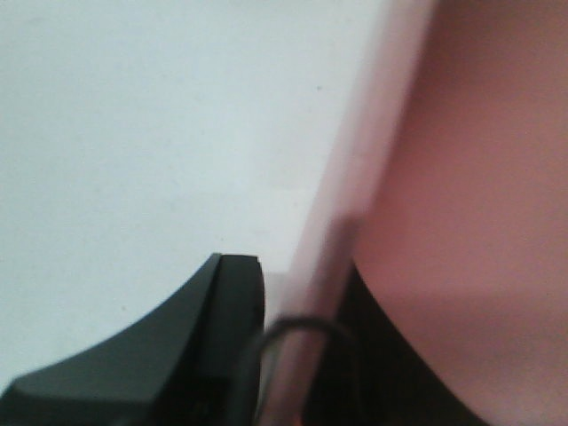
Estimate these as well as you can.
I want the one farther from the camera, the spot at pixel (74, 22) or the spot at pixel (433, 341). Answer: the spot at pixel (74, 22)
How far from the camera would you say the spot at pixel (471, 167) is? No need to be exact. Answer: 20 cm
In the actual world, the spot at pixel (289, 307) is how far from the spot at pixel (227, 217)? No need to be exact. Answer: 6 cm
